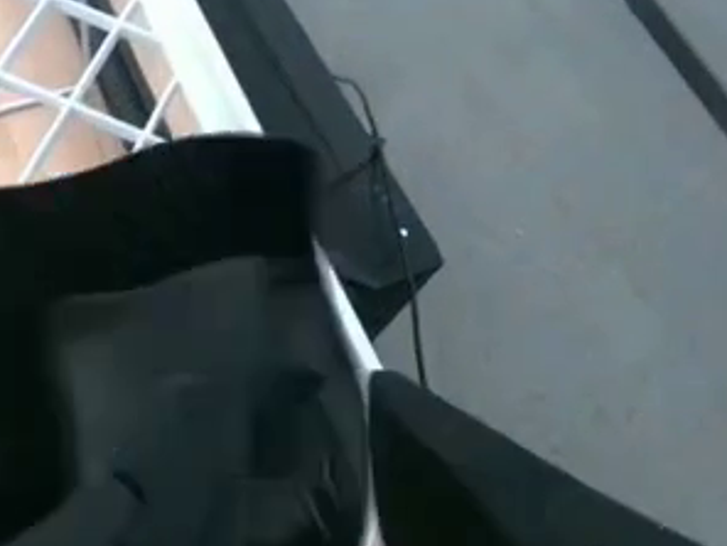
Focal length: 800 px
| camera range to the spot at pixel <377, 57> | 158.9 centimeters |
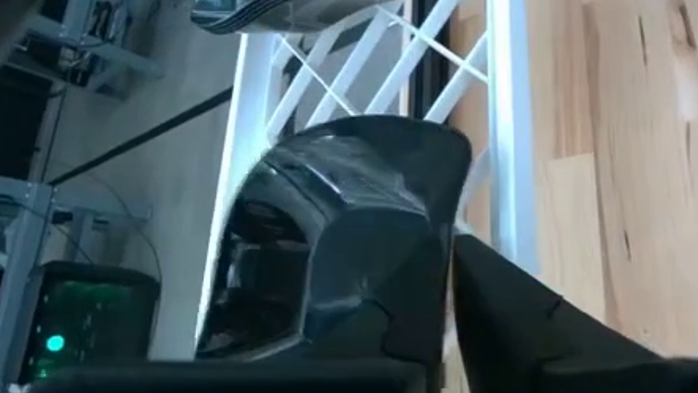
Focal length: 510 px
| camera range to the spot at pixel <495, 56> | 12.7 centimeters |
